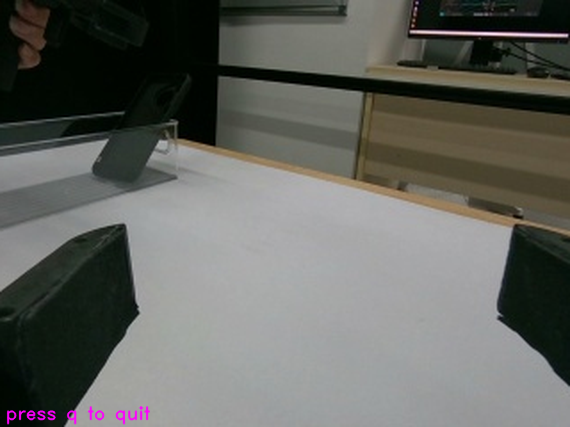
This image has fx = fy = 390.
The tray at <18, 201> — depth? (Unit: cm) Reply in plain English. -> 35.4 cm or so.
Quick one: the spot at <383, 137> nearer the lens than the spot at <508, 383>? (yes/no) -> no
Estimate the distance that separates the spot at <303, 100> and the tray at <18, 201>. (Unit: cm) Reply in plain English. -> About 141.2 cm apart.
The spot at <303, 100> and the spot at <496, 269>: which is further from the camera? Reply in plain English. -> Looks like the spot at <303, 100>.
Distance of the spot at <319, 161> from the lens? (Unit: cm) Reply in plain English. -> 169.3 cm, roughly.
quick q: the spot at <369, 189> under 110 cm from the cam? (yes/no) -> yes
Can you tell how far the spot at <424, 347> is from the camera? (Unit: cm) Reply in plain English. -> About 23.5 cm from the camera.
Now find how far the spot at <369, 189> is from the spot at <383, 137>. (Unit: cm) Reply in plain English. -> Close to 104.3 cm.
